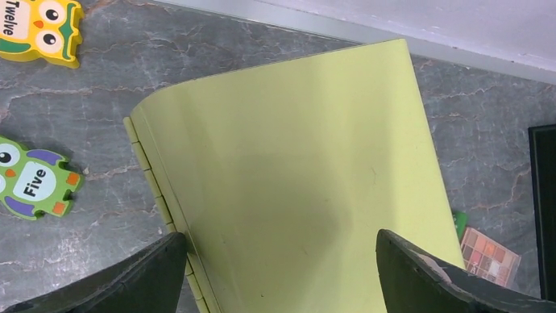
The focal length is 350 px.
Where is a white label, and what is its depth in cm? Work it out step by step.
Position in the image: (35, 185)
Opposite edges: (28, 200), (45, 166)
Apparent size = sqrt((45 - 28)^2 + (200 - 166)^2) = 38 px
True size: about 2.9 cm
Distance = focal length * true size / apparent size = 350 * 2.9 / 38 = 26.7 cm
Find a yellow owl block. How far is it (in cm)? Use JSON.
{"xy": [28, 28], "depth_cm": 26.0}
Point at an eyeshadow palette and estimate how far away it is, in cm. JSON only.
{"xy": [491, 261], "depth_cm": 45.9}
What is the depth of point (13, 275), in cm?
27.6
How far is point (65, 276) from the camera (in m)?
0.290
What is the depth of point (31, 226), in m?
0.280
